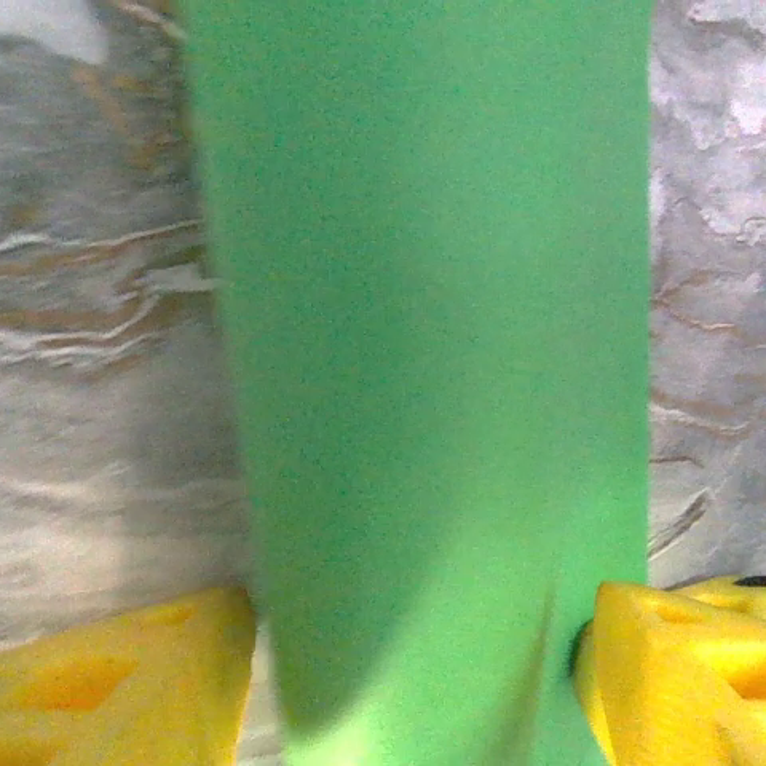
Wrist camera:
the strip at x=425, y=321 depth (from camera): 4 inches
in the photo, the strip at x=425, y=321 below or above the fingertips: above
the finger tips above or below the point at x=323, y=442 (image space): below
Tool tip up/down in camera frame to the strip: up
